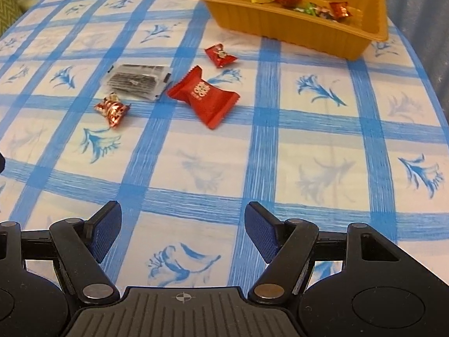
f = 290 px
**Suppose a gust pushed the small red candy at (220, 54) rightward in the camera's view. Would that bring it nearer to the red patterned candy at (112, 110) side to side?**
no

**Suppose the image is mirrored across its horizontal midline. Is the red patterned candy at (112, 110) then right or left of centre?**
left

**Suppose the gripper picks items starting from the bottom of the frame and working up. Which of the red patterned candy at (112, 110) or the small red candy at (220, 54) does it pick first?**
the red patterned candy

